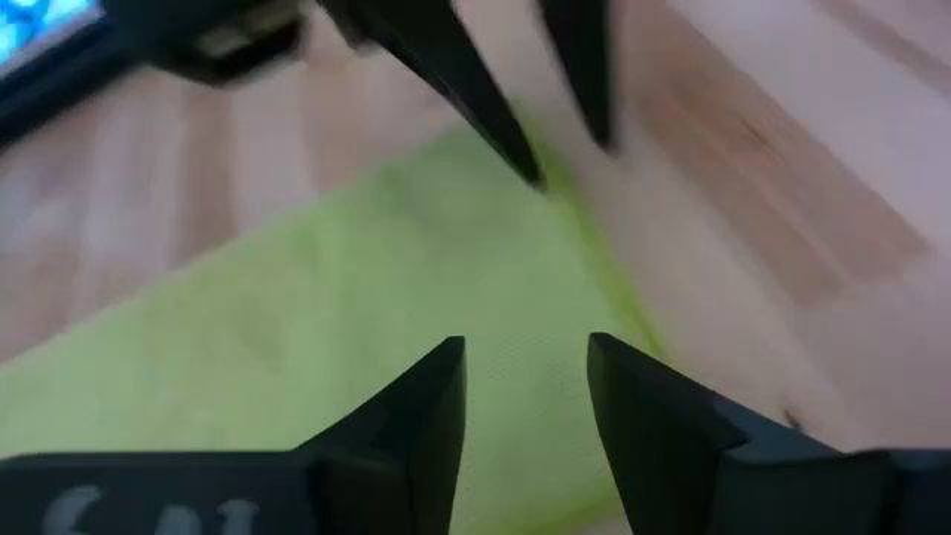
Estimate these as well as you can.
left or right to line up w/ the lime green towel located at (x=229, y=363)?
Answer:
left
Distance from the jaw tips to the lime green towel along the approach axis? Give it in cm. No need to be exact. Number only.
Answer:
7
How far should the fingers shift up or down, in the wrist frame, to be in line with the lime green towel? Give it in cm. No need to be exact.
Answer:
down: 5
